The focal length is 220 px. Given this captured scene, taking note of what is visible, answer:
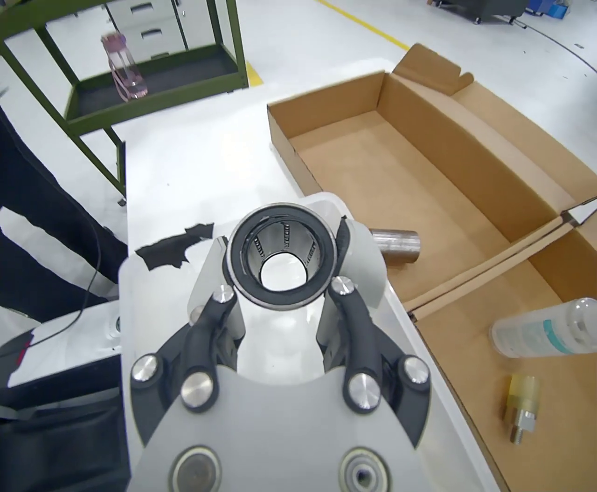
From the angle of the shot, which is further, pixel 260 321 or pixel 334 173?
pixel 334 173

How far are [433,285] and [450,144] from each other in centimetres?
19.6

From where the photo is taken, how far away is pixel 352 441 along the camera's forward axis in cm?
4.8

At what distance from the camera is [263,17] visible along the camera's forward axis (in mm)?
2328

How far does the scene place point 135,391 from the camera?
0.061 m

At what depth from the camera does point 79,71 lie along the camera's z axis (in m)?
1.878

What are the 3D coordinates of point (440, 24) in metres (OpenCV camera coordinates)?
(1.543, -2.161, 2.017)

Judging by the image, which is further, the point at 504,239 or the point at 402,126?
the point at 402,126

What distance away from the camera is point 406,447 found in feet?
0.154

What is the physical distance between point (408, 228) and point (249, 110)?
1.186 feet

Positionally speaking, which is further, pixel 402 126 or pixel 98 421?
pixel 98 421

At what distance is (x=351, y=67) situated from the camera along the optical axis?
1.576 feet

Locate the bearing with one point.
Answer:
(280,242)

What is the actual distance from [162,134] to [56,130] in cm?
194.4

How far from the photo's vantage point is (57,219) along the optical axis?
0.574 metres

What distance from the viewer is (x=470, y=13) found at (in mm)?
2048

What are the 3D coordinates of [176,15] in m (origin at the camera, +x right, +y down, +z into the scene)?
(-0.674, -1.346, 1.246)

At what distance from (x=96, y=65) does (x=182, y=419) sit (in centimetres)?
304.2
